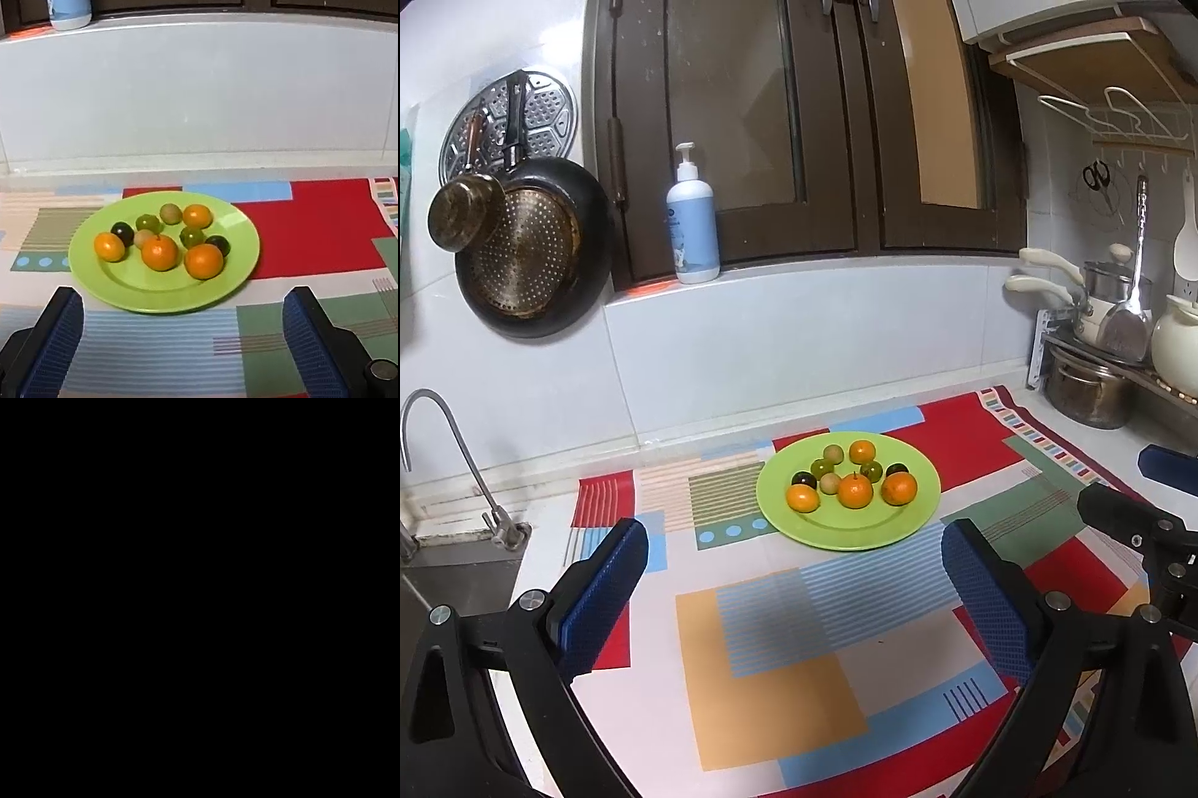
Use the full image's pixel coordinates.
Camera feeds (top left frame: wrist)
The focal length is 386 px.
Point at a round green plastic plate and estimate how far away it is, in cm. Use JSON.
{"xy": [237, 263], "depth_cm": 40.0}
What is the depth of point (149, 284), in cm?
39.3
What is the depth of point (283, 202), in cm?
51.4
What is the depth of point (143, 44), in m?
0.47
